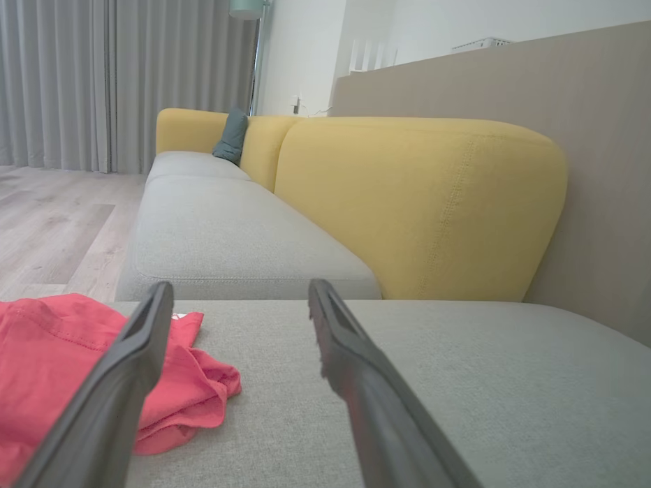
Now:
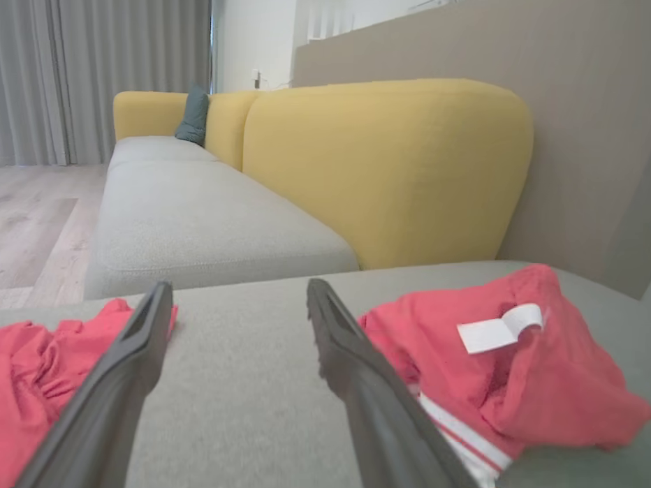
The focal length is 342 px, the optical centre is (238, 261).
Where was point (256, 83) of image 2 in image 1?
[295, 109]
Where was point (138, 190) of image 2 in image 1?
[174, 203]
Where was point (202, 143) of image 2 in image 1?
[237, 162]
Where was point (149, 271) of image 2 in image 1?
[179, 280]
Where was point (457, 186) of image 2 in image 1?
[486, 225]
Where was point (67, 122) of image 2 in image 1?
[112, 132]
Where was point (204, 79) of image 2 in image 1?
[245, 101]
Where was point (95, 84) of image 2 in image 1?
[142, 99]
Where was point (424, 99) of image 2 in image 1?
[457, 139]
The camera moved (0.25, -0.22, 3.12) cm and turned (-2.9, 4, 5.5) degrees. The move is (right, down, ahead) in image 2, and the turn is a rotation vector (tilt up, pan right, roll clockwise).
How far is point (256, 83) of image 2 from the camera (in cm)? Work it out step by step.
Same point in image 1: (295, 109)
Lens distortion: small
Corrected for the turn = (295, 109) rotated by (2.9, -4, -5.5) degrees = (256, 85)
Parallax in y = 85 - 83 = 2 px, too small to triangulate
Estimated depth ≈ 224.9 cm
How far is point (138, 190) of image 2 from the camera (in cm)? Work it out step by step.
Same point in image 1: (174, 203)
Lens distortion: small
Corrected for the turn = (174, 203) rotated by (2.9, -4, -5.5) degrees = (142, 192)
Parallax in x = 142 - 138 = 4 px, too small to triangulate
Estimated depth ≈ 99.9 cm
